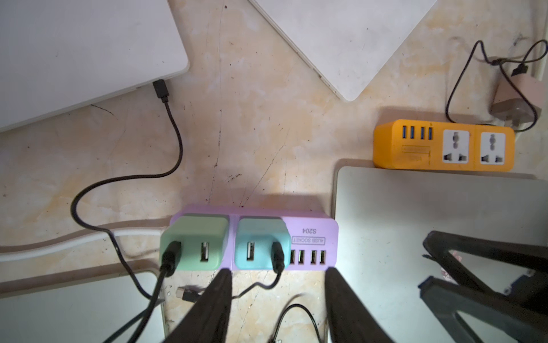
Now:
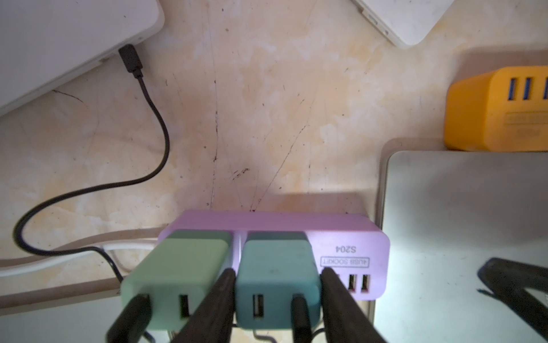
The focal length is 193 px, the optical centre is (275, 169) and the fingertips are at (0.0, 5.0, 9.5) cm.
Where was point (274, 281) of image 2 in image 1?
[261, 233]
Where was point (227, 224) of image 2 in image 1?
[224, 211]
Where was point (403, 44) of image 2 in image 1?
[345, 99]
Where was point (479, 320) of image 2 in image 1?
[403, 289]
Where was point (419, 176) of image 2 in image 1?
[358, 184]
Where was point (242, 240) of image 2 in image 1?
[236, 220]
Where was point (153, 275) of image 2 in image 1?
[184, 230]
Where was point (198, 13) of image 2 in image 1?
[213, 64]
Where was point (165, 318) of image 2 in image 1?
[191, 258]
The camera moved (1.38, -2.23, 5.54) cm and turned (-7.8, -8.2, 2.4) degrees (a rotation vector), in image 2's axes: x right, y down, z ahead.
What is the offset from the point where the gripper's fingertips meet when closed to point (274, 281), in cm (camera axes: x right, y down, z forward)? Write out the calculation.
Match in image 1: (261, 233)
Lens distortion: small
Corrected for the turn = (261, 233) rotated by (7.8, 8.2, -2.4) degrees = (291, 205)
Shift in y = 205 - 281 = -76 px
Pixels from centre = 205 - 169 = 36 px
Depth = (focal length · move down - pixels from centre · move ahead) / shift = (193 · (-2.23) - 36 · 5.54) / (-76) = (-430.39 - 199.44) / (-76) = -629.83 / (-76) = 8.3 cm
Right of the camera ≈ -0.1 cm
Down from the camera ≈ 4.5 cm
Offset = (right, down, depth) - fingertips = (-0.1, 4.5, 8.3) - (0.0, 5.0, 9.5) = (-0.1, -0.5, -1.2) cm
If I closed now, would that point be between the fingertips? maybe
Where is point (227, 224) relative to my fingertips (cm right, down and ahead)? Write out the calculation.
Match in image 1: (224, 211)
Lens distortion: small
Corrected for the turn = (224, 211) rotated by (7.8, 8.2, -2.4) degrees = (255, 185)
Shift in y = 185 - 224 = -39 px
Pixels from centre = 185 - 169 = 16 px
Depth = (focal length · move down - pixels from centre · move ahead) / shift = (193 · (-2.23) - 16 · 5.54) / (-39) = (-430.39 - 88.64) / (-39) = -519.03 / (-39) = 13.3 cm
Right of the camera ≈ -3.3 cm
Down from the camera ≈ 3.6 cm
Offset = (right, down, depth) - fingertips = (-3.3, 3.6, 13.3) - (0.0, 5.0, 9.5) = (-3.3, -1.4, 3.8) cm
If I closed now, would that point be between the fingertips? no
